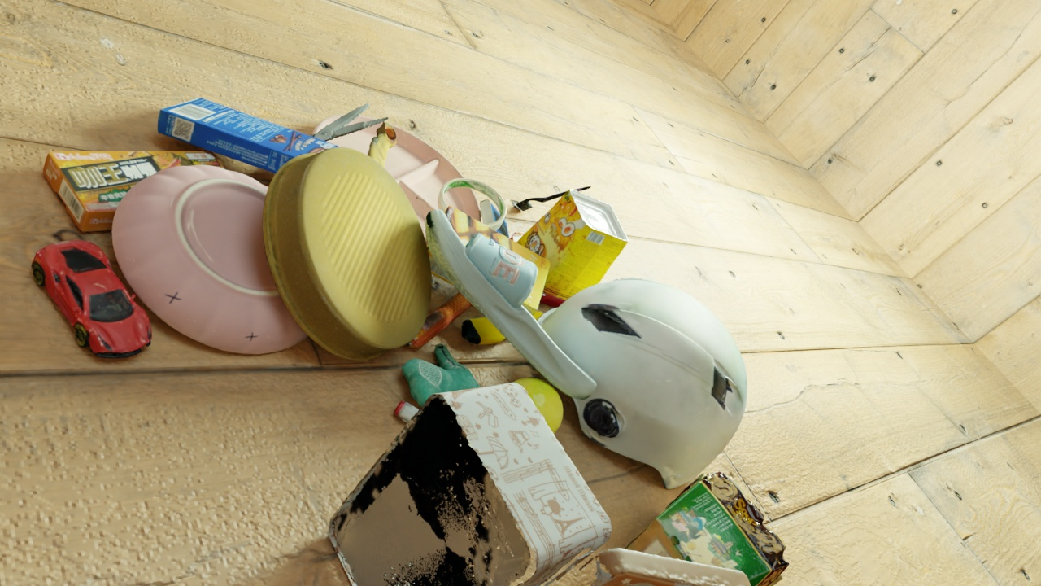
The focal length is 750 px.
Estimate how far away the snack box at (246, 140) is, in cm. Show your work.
Edge pixels: (158, 117), (334, 145)
Physical size ≈ 18.3 cm
Size in pixels = sqrt((334 - 158)^2 + (145 - 117)^2) = 178 px
Distance from the camera = focal length * physical size / size in pixels = 750 * 18.3 / 178 = 77.1 cm
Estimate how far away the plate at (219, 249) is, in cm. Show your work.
Edge pixels: (127, 192), (305, 337)
Physical size ≈ 19.9 cm
Size in pixels = sqrt((305 - 127)^2 + (337 - 192)^2) = 230 px
Distance from the camera = focal length * physical size / size in pixels = 750 * 19.9 / 230 = 64.9 cm
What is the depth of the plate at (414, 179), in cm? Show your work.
Edge pixels: (371, 126), (473, 218)
Physical size ≈ 16.9 cm
Size in pixels = sqrt((473 - 371)^2 + (218 - 126)^2) = 137 px
Distance from the camera = focal length * physical size / size in pixels = 750 * 16.9 / 137 = 92.5 cm
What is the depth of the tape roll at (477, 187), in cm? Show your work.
Edge pixels: (440, 190), (506, 214)
Physical size ≈ 8.7 cm
Size in pixels = sqrt((506 - 440)^2 + (214 - 190)^2) = 70 px
Distance from the camera = focal length * physical size / size in pixels = 750 * 8.7 / 70 = 93.2 cm
